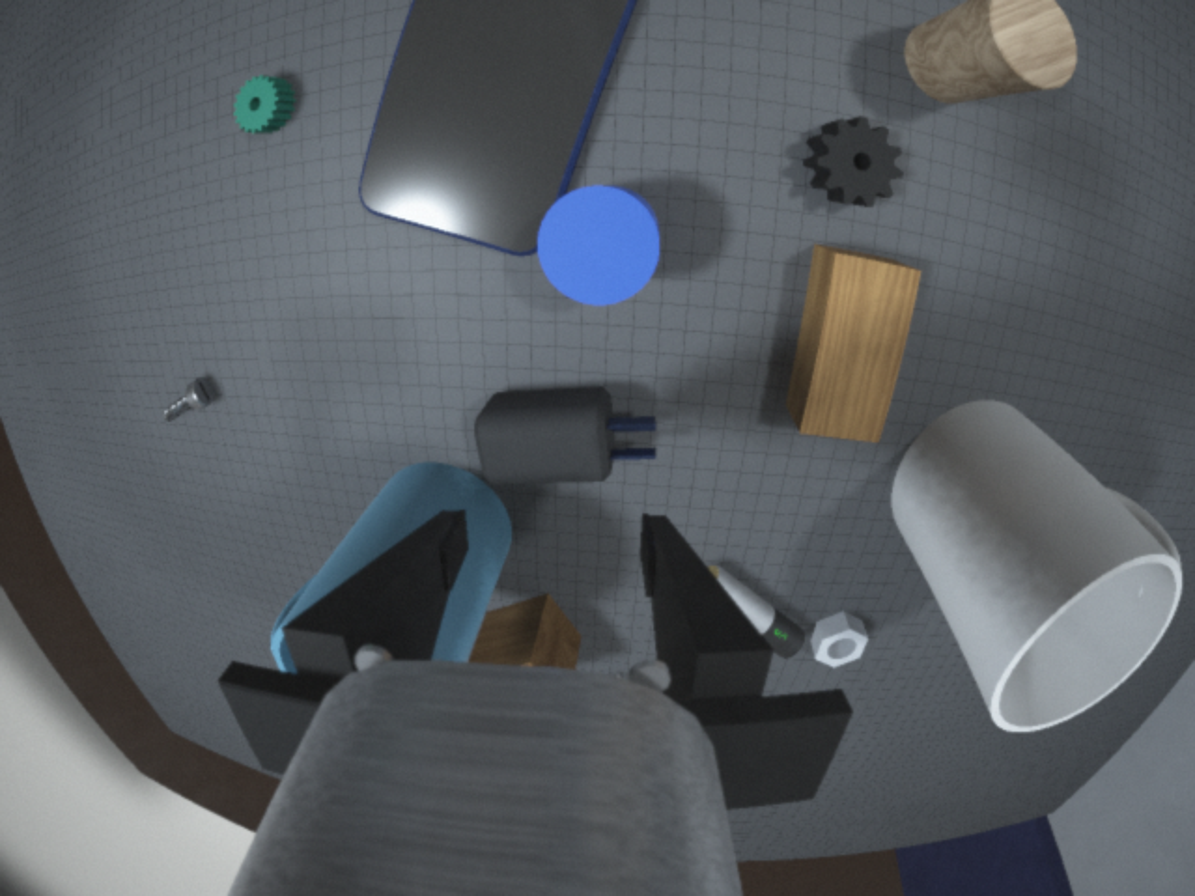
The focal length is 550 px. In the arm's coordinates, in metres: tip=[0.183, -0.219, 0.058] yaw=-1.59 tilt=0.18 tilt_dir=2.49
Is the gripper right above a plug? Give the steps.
Plug: at (553, 435)
Spot straight below the gripper: (581, 434)
Gap right in the image ≈ -0.010 m
Gap up in the image ≈ -0.001 m
Image right, in the arm's axes = (cos(yaw), sin(yaw)) = (cos(-1.59), sin(-1.59)) = (-0.019, -1.000)
Image up, in the arm's axes = (-sin(yaw), cos(yaw)) = (1.000, -0.019)
Move = gap right × image right + gap up × image up = -0.010 × (-0.019, -1.000) + (-0.001) × (1.000, -0.019) = (-0.001, 0.010) m
New position = tip + move = (0.183, -0.219) + (-0.001, 0.010) = (0.182, -0.209) m
Distance to move = √((-0.001)² + 0.010²) = 0.010 m
Lined up (within 0.02 m)? 0.010 < 0.02, so yes
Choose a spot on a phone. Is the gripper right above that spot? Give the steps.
Phone: at (488, 114)
Spot straight below the gripper: (581, 434)
Gap right in the image ≈ -0.037 m
Gap up in the image ≈ 0.108 m
Image right, in the arm's axes = (cos(yaw), sin(yaw)) = (cos(-1.59), sin(-1.59)) = (-0.019, -1.000)
Image up, in the arm's axes = (-sin(yaw), cos(yaw)) = (1.000, -0.019)
Move = gap right × image right + gap up × image up = -0.037 × (-0.019, -1.000) + 0.108 × (1.000, -0.019) = (0.109, 0.035) m
New position = tip + move = (0.183, -0.219) + (0.109, 0.035) = (0.292, -0.184) m
Distance to move = √(0.109² + 0.035²) = 0.114 m
Lined up (within 0.02 m)? 0.114 ≥ 0.02, so no
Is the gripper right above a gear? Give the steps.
Gear: at (841, 161)
Spot straight below the gripper: (581, 434)
Gap right in the image ≈ 0.080 m
Gap up in the image ≈ 0.098 m
Image right, in the arm's axes = (cos(yaw), sin(yaw)) = (cos(-1.59), sin(-1.59)) = (-0.019, -1.000)
Image up, in the arm's axes = (-sin(yaw), cos(yaw)) = (1.000, -0.019)
Move = gap right × image right + gap up × image up = 0.080 × (-0.019, -1.000) + 0.098 × (1.000, -0.019) = (0.096, -0.082) m
New position = tip + move = (0.183, -0.219) + (0.096, -0.082) = (0.279, -0.301) m
Distance to move = √(0.096² + (-0.082)²) = 0.126 m
Lined up (within 0.02 m)? 0.126 ≥ 0.02, so no
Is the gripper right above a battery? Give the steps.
Battery: at (762, 616)
Spot straight below the gripper: (581, 434)
Gap right in the image ≈ 0.082 m
Gap up in the image ≈ -0.096 m
Image right, in the arm's axes = (cos(yaw), sin(yaw)) = (cos(-1.59), sin(-1.59)) = (-0.019, -1.000)
Image up, in the arm's axes = (-sin(yaw), cos(yaw)) = (1.000, -0.019)
Move = gap right × image right + gap up × image up = 0.082 × (-0.019, -1.000) + (-0.096) × (1.000, -0.019) = (-0.098, -0.080) m
New position = tip + move = (0.183, -0.219) + (-0.098, -0.080) = (0.085, -0.299) m
Distance to move = √((-0.098)² + (-0.080)²) = 0.127 m
Lined up (within 0.02 m)? 0.127 ≥ 0.02, so no
